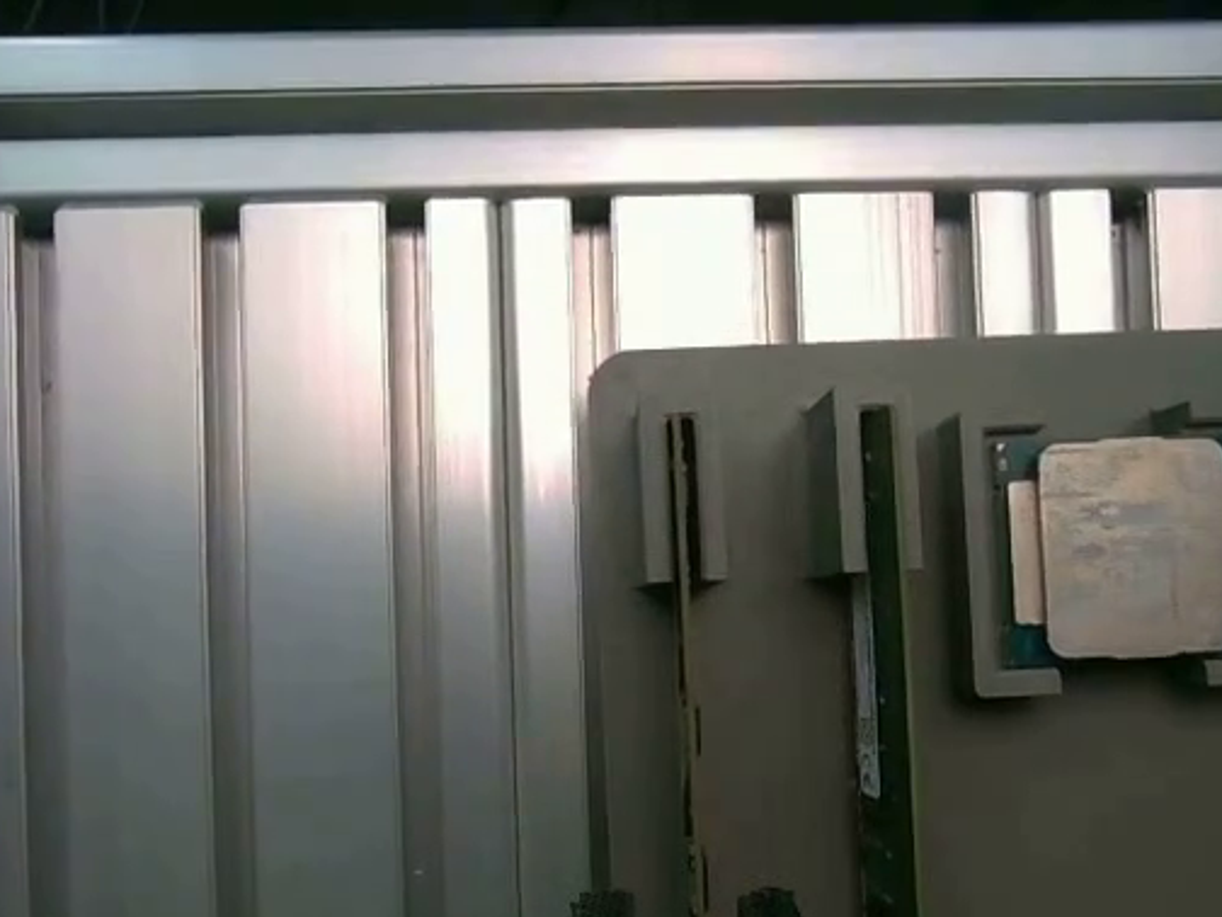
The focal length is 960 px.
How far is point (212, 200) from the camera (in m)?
0.206
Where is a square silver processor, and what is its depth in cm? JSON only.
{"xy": [1143, 515], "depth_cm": 18.7}
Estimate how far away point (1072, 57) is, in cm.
21.1
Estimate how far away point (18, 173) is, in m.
0.204
